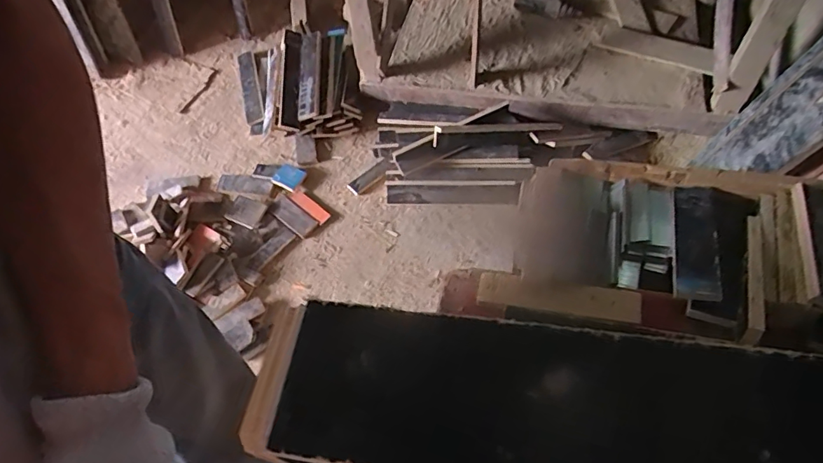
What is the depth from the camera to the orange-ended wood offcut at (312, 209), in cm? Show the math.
Edges: (293, 191), (326, 221)
Real size parallel to the image plane ≈ 13.9 cm
Size in pixels = √((326 - 293)² + (221 - 191)²) = 45 px
Focal length ≈ 500 px
Distance = focal length · real size / size in pixels = 500 · 13.9 / 45 = 154.4 cm
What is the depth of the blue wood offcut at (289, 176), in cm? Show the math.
Edges: (275, 171), (301, 183)
Real size parallel to the image plane ≈ 9.2 cm
Size in pixels = √((301 - 275)² + (183 - 171)²) = 29 px
Distance = focal length · real size / size in pixels = 500 · 9.2 / 29 = 158.6 cm
